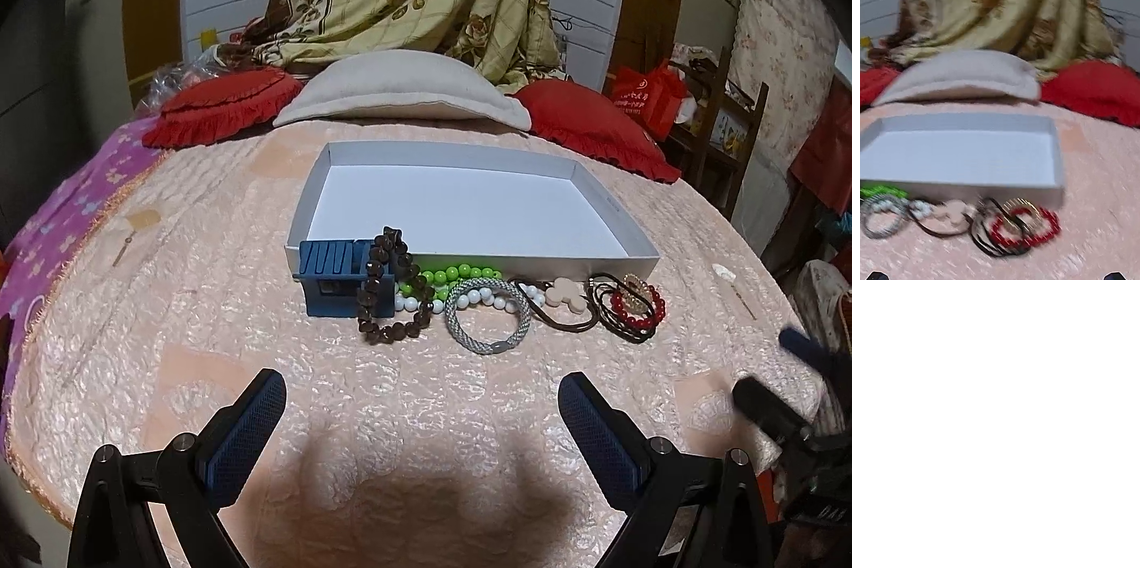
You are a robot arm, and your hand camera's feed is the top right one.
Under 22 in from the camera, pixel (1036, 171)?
Yes
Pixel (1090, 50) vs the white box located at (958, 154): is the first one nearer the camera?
No
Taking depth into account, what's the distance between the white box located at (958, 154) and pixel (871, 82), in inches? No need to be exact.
18 in
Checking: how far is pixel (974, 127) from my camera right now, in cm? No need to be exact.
45 cm
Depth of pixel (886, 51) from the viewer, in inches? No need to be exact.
44 in
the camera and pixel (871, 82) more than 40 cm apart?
Yes
